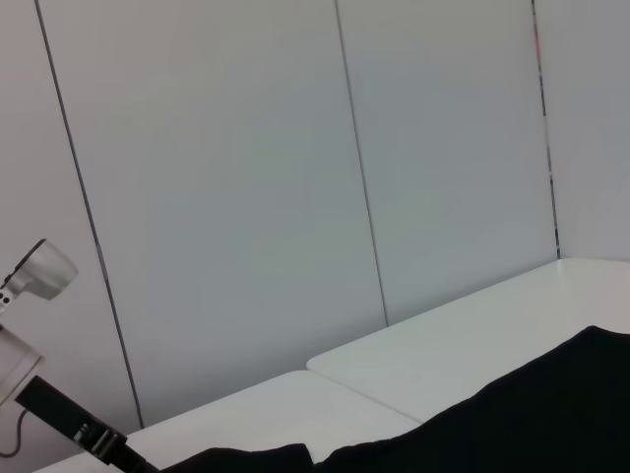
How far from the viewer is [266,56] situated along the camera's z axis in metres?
0.833

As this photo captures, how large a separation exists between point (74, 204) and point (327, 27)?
1.411 feet

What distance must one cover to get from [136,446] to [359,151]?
1.694ft

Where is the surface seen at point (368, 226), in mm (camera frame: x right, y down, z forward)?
(76, -19, 944)

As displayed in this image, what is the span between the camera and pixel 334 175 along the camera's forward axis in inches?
35.58

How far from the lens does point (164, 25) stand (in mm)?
765

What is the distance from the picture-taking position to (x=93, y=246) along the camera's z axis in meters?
0.755

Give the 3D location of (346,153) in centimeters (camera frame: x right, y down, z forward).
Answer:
(3.8, -13.0, 91.0)

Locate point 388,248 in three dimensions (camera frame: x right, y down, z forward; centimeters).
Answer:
(10.9, 1.7, 96.6)

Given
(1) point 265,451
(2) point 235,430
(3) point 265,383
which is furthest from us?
(3) point 265,383

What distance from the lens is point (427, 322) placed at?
93.0 centimetres

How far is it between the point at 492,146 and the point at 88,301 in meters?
0.701

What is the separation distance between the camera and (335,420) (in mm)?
666

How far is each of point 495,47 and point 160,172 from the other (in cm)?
60.8

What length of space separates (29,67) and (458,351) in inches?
25.01

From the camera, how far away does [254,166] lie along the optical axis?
2.765 feet

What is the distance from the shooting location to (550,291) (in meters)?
0.975

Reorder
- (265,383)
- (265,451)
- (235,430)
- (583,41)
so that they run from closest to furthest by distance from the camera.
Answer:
1. (265,451)
2. (235,430)
3. (265,383)
4. (583,41)

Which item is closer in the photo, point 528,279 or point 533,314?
point 533,314

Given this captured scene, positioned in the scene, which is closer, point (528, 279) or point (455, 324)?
point (455, 324)

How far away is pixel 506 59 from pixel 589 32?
0.133m

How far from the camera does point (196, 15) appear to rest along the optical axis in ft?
2.566

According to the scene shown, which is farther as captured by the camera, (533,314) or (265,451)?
(533,314)
